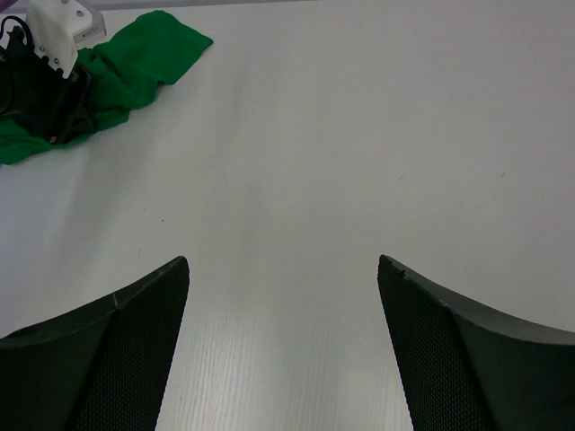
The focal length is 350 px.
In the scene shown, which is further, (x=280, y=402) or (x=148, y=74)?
(x=148, y=74)

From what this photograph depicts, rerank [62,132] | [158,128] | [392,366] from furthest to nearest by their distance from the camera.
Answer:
[158,128]
[62,132]
[392,366]

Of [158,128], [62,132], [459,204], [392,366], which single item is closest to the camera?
[392,366]

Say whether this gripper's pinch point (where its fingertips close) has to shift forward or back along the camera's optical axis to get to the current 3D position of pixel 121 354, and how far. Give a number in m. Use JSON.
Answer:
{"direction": "back", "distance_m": 0.060}

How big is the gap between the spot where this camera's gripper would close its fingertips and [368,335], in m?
0.228

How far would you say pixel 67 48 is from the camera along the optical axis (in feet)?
1.148

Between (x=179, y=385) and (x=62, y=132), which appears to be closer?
(x=179, y=385)

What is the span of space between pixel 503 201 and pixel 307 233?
207 mm

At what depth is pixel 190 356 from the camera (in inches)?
14.19

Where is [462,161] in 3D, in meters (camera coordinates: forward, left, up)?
(0.386, -0.195, 0.061)

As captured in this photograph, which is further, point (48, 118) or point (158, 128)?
point (158, 128)

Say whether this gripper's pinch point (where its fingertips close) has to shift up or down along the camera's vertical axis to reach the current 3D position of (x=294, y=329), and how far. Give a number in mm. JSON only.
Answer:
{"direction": "down", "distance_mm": 93}

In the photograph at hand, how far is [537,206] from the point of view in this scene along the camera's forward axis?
0.356 m

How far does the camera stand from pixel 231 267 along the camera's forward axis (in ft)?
1.269

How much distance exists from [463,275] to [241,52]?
0.406m

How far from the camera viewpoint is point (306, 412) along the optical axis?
0.325 meters

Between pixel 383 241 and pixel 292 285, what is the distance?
4.15 inches

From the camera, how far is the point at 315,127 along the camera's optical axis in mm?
432

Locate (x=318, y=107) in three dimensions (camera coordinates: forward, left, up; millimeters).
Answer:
(441, -41, 137)

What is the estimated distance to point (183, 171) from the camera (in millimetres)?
441

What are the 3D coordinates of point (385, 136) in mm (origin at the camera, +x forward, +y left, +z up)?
(412, -117, 94)

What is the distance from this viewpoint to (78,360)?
7.1 cm

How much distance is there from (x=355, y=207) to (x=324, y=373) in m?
0.172

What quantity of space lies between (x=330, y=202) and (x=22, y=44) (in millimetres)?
361

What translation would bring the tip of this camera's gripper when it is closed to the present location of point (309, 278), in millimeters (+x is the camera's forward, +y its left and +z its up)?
(219, -27, -45)

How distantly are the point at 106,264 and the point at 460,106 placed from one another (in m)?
0.458

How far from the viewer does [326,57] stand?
18.42 inches
